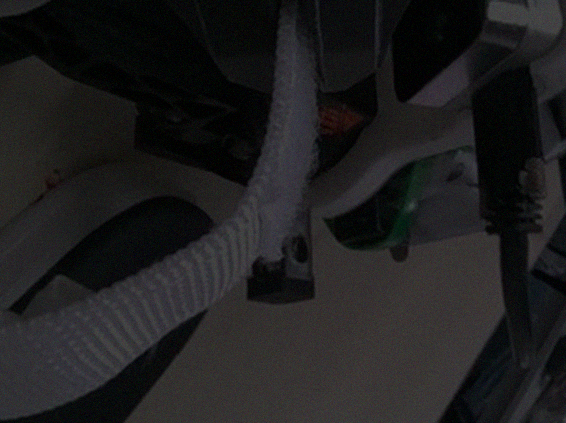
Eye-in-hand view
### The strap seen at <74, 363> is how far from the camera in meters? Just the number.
0.079

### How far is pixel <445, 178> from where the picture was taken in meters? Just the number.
0.207

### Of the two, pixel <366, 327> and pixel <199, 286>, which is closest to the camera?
pixel <199, 286>

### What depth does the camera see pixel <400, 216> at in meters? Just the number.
0.204

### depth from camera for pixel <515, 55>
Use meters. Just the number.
0.138

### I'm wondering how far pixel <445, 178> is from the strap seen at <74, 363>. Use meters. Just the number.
0.146

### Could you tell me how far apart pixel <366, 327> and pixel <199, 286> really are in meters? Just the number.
0.380

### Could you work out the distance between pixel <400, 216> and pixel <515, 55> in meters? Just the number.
0.074

